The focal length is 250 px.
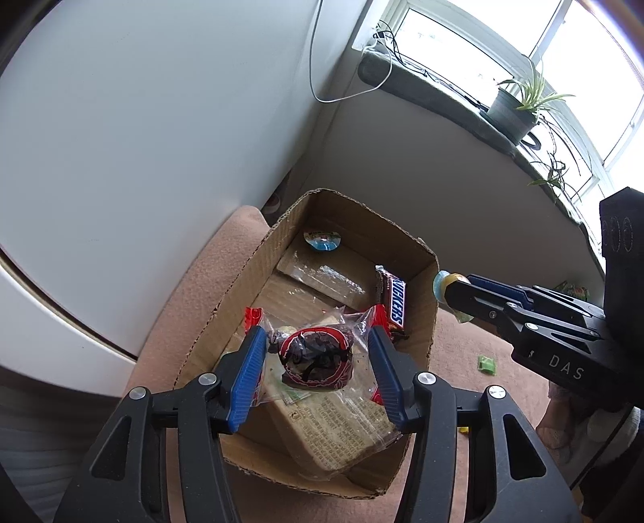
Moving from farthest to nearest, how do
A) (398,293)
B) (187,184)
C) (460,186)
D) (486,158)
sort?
(460,186)
(486,158)
(398,293)
(187,184)

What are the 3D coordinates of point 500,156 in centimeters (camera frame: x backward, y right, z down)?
(-45.1, 46.2, -28.1)

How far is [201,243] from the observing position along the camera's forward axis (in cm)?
25.6

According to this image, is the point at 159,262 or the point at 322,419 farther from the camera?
the point at 159,262

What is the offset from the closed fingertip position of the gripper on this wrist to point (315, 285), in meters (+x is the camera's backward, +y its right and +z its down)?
(-0.131, -0.002, -0.016)

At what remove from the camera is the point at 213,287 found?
232mm

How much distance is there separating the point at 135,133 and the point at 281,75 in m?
0.206

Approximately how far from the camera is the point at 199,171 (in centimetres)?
18.4

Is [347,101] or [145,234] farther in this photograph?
[347,101]

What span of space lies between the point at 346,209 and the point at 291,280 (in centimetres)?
9.9

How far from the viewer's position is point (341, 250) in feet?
0.985

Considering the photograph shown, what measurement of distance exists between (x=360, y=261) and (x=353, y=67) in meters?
0.457

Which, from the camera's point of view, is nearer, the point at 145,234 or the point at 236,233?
the point at 145,234

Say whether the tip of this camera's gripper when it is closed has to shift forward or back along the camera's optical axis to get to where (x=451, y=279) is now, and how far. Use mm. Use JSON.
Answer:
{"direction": "forward", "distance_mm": 19}

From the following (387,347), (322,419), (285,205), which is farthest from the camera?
(285,205)

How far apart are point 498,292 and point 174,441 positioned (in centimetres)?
28.1

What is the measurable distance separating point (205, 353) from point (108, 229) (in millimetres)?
109

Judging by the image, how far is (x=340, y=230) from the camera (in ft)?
0.976

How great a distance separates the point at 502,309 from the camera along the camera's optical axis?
0.110 metres

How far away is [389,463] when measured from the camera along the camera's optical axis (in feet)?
0.470

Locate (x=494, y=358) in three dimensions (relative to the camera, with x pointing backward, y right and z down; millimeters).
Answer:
(-296, 277, 142)

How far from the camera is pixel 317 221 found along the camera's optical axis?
30.0 centimetres

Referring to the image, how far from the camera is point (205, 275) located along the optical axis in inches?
9.31

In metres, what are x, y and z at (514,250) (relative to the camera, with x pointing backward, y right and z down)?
(-0.644, 0.665, -0.058)

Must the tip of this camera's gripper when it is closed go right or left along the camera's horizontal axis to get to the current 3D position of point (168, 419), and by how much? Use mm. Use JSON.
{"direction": "left", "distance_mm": 49}

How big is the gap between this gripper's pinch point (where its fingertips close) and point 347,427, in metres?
0.073

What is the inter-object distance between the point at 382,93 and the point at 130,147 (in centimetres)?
55.2
